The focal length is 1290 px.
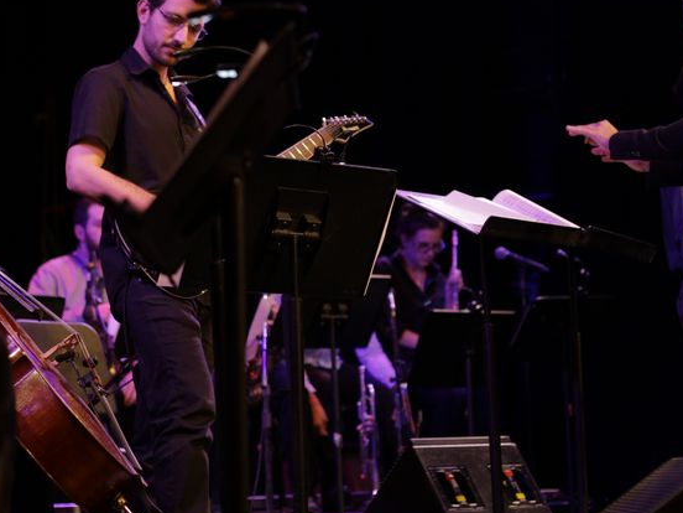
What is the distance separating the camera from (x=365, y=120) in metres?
4.20

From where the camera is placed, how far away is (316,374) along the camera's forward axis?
8.09 metres

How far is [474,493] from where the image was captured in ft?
17.0

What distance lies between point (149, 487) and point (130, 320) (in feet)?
1.80

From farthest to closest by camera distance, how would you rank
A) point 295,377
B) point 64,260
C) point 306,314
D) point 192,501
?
point 64,260, point 306,314, point 192,501, point 295,377

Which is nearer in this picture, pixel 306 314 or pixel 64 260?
pixel 306 314

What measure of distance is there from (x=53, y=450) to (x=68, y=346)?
2.15 ft

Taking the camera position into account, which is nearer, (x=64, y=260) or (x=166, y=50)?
(x=166, y=50)

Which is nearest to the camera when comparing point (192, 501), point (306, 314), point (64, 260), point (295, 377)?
point (295, 377)

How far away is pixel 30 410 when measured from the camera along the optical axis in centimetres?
368

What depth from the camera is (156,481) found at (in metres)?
4.17

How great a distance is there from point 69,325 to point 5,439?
2437 mm

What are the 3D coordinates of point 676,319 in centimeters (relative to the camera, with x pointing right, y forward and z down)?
(206, 799, 38)

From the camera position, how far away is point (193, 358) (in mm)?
4179

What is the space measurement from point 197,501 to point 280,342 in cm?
227

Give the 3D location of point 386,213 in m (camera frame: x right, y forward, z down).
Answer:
(0.13, 3.70, -0.12)

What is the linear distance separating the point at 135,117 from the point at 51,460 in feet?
3.97

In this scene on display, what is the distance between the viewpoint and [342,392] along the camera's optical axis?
27.7 ft

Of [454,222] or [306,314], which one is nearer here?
[454,222]

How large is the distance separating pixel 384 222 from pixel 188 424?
0.97m

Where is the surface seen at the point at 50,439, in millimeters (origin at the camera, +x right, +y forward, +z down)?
(-823, 3674, 515)

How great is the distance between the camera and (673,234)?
6.72 metres

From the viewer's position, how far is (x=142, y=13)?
4454 millimetres
